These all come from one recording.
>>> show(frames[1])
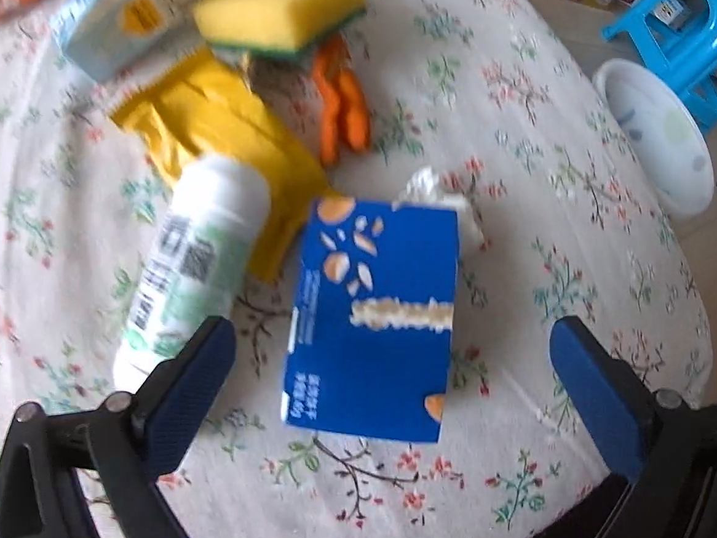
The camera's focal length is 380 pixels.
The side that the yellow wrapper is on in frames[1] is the left.
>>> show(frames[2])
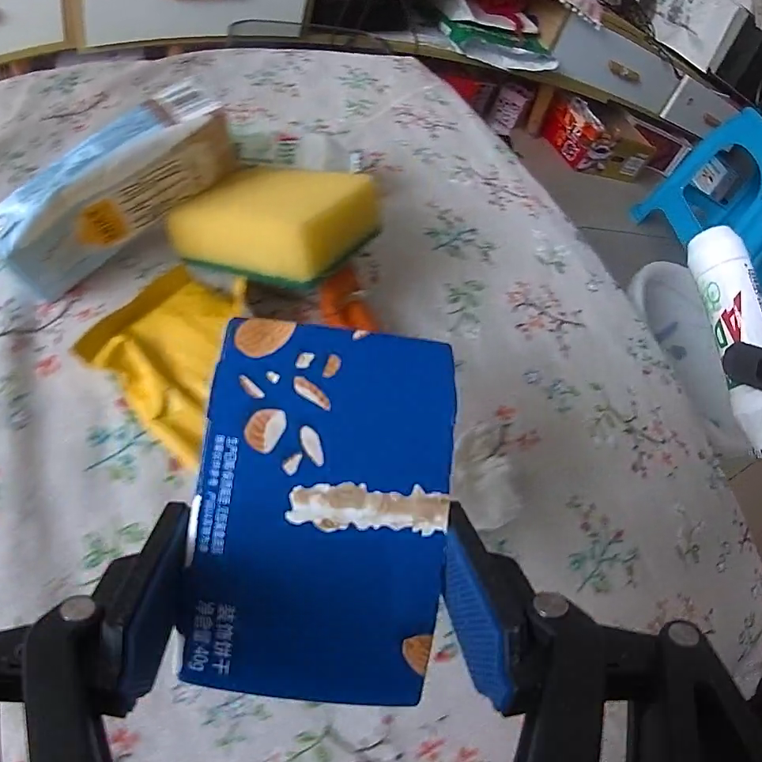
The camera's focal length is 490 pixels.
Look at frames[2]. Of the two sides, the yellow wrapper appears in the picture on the left.
